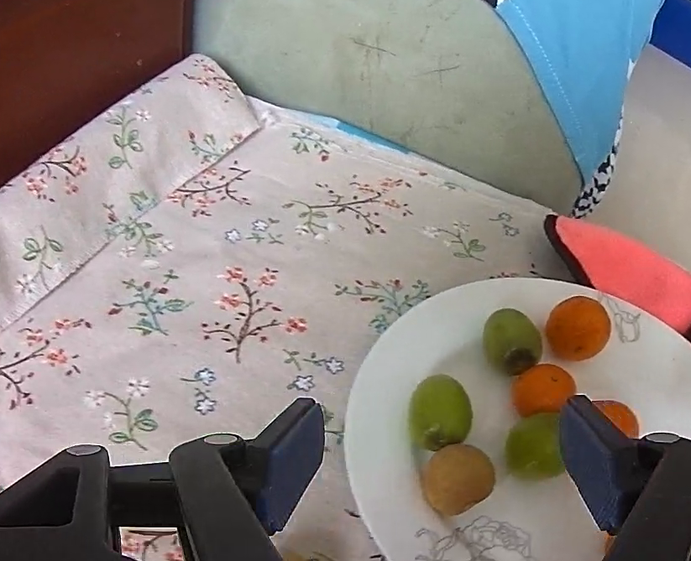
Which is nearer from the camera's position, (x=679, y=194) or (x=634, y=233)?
(x=634, y=233)

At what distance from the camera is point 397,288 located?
0.344 metres

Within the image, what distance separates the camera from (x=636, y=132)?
3.877ft

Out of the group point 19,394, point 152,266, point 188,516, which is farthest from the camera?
point 152,266

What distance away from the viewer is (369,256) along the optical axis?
359 millimetres

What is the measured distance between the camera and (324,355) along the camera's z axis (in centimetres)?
30.5

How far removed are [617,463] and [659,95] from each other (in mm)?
1504

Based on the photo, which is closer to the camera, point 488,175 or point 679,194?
point 488,175

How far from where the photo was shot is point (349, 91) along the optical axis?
0.433m

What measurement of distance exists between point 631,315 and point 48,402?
302 mm

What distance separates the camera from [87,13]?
32.3 cm

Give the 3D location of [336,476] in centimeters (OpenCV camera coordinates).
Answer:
(-0.5, 8.3, 25.7)

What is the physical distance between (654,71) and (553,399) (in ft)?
4.900

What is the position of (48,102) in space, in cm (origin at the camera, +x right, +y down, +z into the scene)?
(-17.5, -9.9, 32.4)

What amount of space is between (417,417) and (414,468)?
2.2 centimetres

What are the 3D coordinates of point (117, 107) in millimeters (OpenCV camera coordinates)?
(-144, -104, 362)

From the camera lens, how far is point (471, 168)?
0.430 metres

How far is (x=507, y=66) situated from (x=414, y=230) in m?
0.120

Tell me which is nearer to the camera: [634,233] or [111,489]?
[111,489]

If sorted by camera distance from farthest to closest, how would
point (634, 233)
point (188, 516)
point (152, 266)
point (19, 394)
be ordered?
1. point (634, 233)
2. point (152, 266)
3. point (19, 394)
4. point (188, 516)

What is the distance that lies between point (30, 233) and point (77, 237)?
1.16 inches

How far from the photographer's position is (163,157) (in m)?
0.374

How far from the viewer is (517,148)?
15.96 inches
